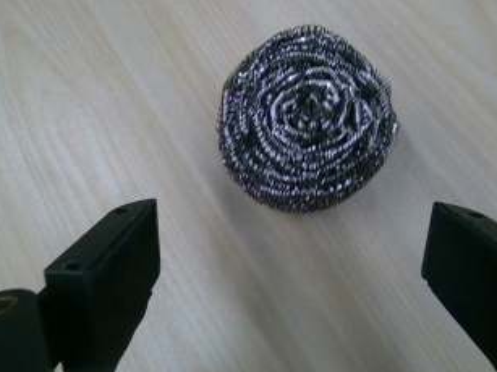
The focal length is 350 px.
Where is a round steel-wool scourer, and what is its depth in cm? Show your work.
Location: (306, 120)
Edge pixels: (241, 185), (367, 59)
Span in pixels = √((367 − 241)² + (185 − 59)²) = 178 px
True span ≈ 5.6 cm
Depth = focal length × true span ÷ span in pixels = 350 × 5.6 ÷ 178 = 11.0 cm
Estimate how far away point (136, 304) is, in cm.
8.0
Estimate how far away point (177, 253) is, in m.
0.141
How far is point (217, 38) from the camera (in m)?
0.154
